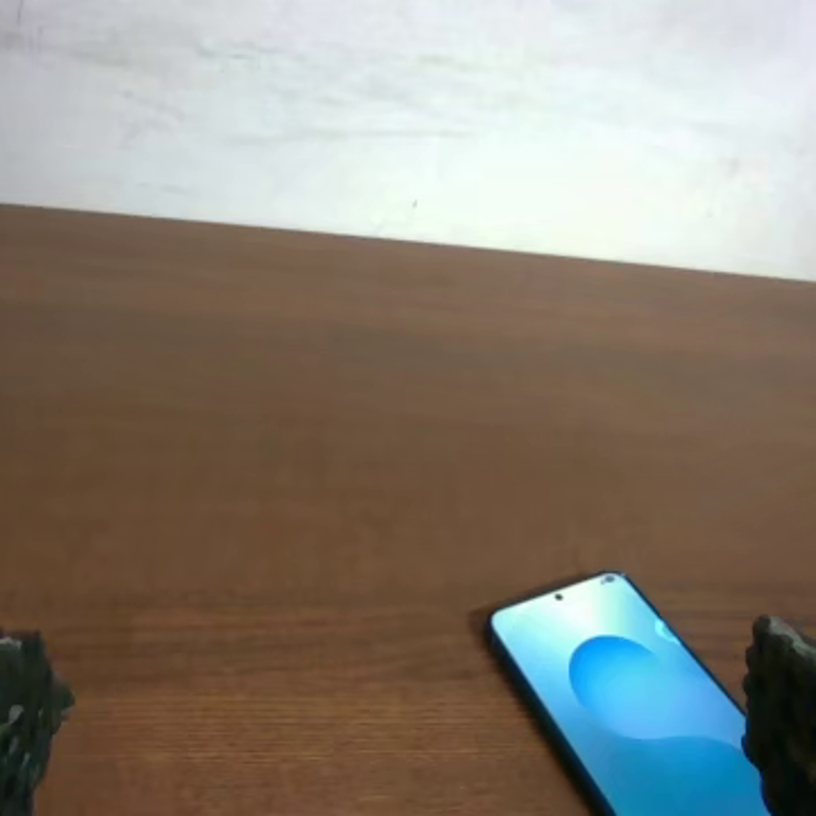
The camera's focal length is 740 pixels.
For a straight-on approach to the phone, shift the end effector 89 mm to the right and 155 mm down.
The forward distance from the fingertips along the approach axis to the phone is 128 mm.
